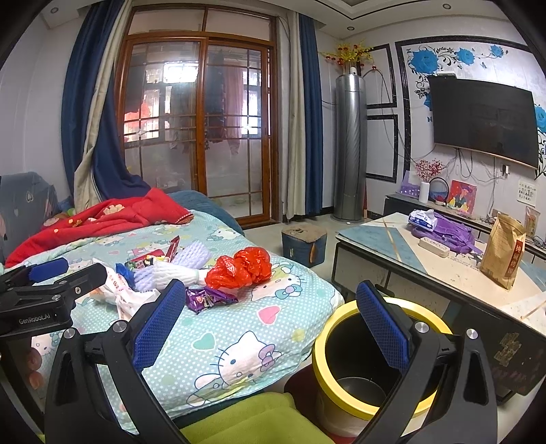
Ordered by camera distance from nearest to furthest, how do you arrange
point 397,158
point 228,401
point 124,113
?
point 228,401 < point 124,113 < point 397,158

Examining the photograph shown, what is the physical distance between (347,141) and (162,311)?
245.5cm

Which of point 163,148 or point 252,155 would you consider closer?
point 163,148

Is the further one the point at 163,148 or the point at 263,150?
the point at 263,150

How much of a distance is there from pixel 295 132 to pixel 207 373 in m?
2.16

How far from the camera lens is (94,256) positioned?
0.41 m

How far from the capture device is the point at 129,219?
0.59m

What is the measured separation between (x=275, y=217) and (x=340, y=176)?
921mm

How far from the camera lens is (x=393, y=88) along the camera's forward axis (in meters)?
1.74

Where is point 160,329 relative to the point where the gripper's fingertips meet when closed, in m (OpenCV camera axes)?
(-0.050, 0.010, -0.055)

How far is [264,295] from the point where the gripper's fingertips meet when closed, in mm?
202

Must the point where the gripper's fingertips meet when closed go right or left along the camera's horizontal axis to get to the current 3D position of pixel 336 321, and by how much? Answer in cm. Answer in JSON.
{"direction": "right", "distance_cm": 11.7}

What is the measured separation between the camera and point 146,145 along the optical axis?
5.201 feet

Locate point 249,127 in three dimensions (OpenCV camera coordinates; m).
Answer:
(-0.231, -1.041, 2.092)

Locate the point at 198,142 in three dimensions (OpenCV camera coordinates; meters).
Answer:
(-0.689, -0.779, 1.801)

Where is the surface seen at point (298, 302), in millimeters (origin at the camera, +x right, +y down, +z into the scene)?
(42, 119, 304)

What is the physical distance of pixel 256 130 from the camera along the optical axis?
7.000 ft

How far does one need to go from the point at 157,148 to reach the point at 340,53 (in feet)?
8.28

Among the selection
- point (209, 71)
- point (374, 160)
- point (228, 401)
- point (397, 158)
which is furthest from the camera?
point (374, 160)

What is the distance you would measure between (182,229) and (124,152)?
4.991ft

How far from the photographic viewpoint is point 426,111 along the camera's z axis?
4.938 feet

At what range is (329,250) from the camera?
1.72 m

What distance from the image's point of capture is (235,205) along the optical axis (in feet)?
7.47

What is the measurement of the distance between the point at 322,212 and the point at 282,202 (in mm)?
611

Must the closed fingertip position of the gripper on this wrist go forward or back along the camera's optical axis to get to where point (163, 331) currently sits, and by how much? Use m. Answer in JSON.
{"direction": "back", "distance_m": 0.053}

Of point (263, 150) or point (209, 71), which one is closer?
point (209, 71)

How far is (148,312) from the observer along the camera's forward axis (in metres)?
0.07
